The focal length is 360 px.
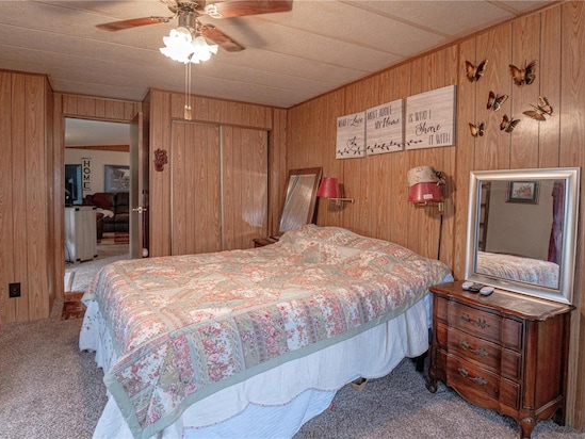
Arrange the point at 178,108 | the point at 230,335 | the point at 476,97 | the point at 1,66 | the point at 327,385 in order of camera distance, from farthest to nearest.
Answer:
the point at 178,108, the point at 1,66, the point at 476,97, the point at 327,385, the point at 230,335

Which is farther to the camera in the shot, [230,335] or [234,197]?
[234,197]

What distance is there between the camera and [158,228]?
3944 millimetres

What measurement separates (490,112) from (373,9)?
99 cm

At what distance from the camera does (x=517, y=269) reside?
213cm

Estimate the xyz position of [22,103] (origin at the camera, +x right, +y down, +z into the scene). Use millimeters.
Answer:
(-2475, -1062, 3389)

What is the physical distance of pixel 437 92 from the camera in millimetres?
2642

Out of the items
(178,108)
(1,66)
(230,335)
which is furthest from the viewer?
(178,108)

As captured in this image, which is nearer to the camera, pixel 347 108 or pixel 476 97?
pixel 476 97

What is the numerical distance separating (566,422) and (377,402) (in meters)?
0.98

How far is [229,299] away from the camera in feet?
6.10

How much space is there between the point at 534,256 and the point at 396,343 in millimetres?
945

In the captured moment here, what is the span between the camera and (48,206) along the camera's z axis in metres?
3.68

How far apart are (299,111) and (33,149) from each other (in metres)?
2.75

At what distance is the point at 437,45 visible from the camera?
2.58m

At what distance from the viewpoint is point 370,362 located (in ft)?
6.86

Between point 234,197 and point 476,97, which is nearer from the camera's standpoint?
point 476,97

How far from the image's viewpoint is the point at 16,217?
3.42 m

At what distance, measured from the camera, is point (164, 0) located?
1.83 metres

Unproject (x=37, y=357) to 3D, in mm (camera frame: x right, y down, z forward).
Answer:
(-1861, 1010, 2695)

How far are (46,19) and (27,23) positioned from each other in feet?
0.59

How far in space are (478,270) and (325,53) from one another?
6.28ft

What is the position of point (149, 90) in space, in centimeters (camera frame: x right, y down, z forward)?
(-148, -135, 381)
